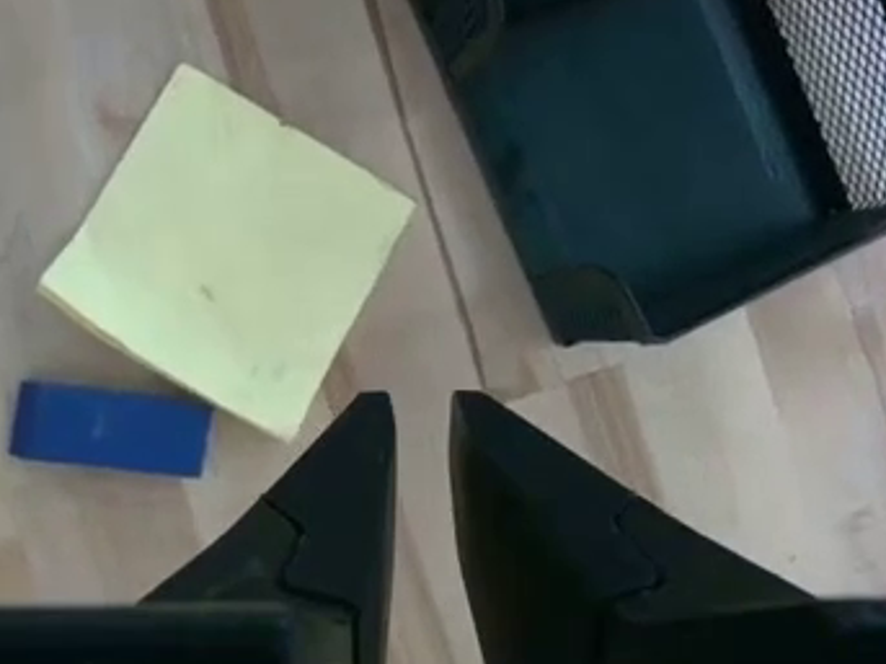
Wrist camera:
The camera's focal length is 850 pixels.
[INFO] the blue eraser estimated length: 5 cm.
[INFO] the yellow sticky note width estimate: 8 cm.
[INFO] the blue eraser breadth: 2 cm.
